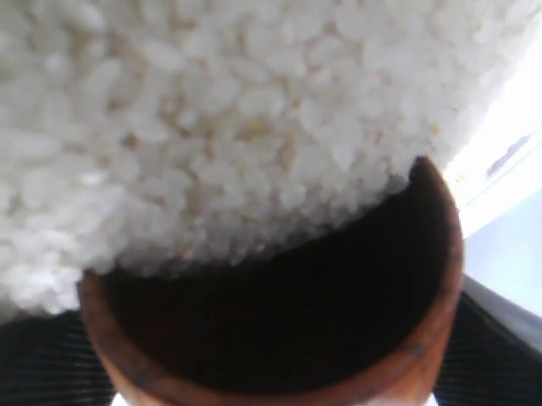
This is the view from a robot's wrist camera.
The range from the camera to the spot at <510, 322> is 7.7 centimetres.
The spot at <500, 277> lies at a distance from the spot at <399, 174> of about 52.7 centimetres.
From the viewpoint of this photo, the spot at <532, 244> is 52.1 centimetres away.
